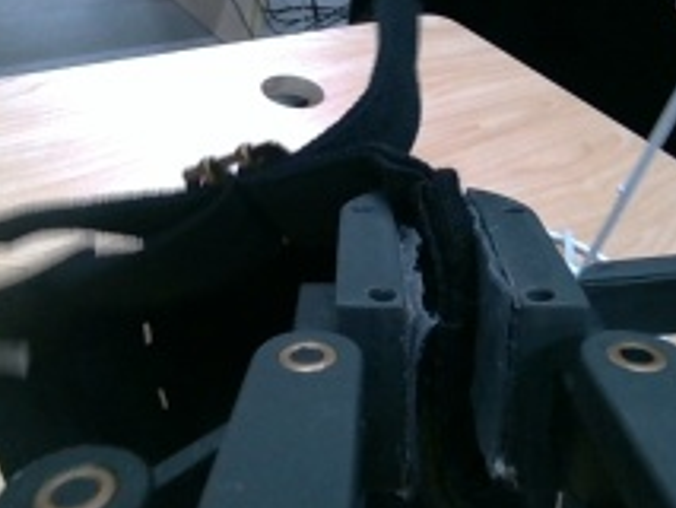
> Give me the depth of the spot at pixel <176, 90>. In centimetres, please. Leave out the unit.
49.2
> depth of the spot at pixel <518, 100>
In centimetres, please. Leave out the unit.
58.0
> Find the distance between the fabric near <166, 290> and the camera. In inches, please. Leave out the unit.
5.7
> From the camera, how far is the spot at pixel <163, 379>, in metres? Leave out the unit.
0.159
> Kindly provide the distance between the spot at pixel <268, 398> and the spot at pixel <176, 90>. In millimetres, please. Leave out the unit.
459
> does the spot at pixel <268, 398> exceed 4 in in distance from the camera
no
